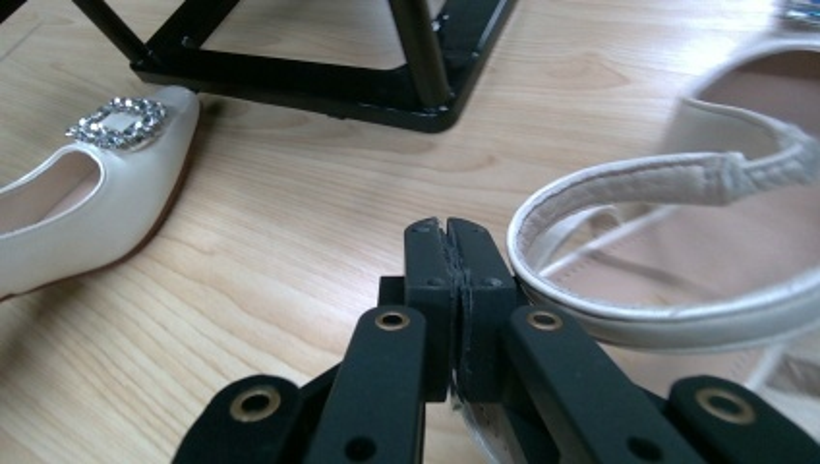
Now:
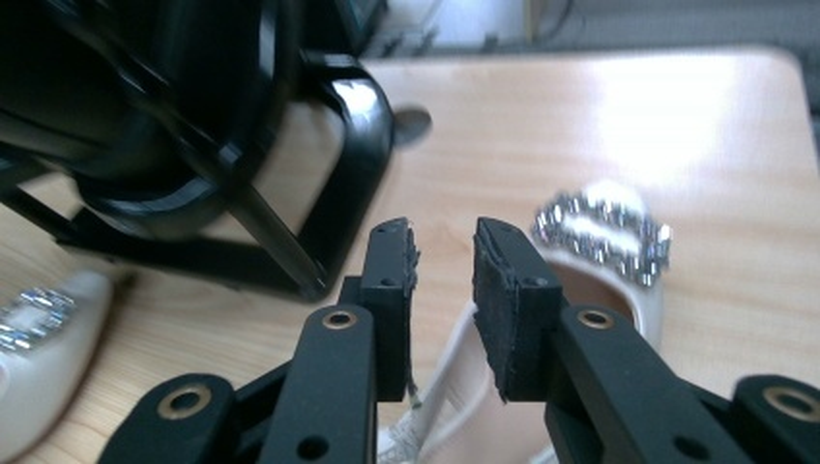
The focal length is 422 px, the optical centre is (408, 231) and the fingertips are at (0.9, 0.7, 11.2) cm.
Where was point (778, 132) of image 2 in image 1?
out of view
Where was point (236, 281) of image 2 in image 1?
[341, 107]
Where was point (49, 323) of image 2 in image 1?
[141, 126]
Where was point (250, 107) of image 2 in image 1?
out of view
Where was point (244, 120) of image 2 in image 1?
out of view
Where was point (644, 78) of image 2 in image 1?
out of view
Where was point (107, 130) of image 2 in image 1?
out of view
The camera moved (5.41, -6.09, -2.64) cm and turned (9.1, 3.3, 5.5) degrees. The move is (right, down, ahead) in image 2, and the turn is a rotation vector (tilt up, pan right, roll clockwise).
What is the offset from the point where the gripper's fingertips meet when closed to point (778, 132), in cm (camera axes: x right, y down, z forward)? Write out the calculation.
Same point in image 1: out of view, so can't triangulate
Estimated depth: about 23.7 cm
Right of the camera: about 21.0 cm
Down from the camera: about -5.6 cm
From the fingertips = (right, down, depth) - fingertips = (21.0, -5.6, 23.7) - (0.9, 0.7, 11.2) = (20.1, -6.3, 12.5) cm
Is that point where the fingertips would close? no
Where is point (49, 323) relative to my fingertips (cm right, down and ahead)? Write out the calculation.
Same point in image 1: (141, 126)
Lens distortion: small
With the camera's turn undone = (141, 126) rotated by (-9.1, -3.3, -5.5) degrees = (106, 220)
Parallax in y = 220 - 323 = -103 px
Pixels from centre = 220 - 231 = -11 px
Depth = (focal length * move down - pixels from centre * move ahead) / parallax = (422 * (-6.09) - (-11) * (-2.64)) / (-103) = (-2569.98 - 29.04) / (-103) = -2599.02 / (-103) = 25.2 cm
Right of the camera: about -21.7 cm
Down from the camera: about 5.6 cm
From the fingertips = (right, down, depth) - fingertips = (-21.7, 5.6, 25.2) - (0.9, 0.7, 11.2) = (-22.6, 4.9, 14.0) cm
Is that point where the fingertips would close? no
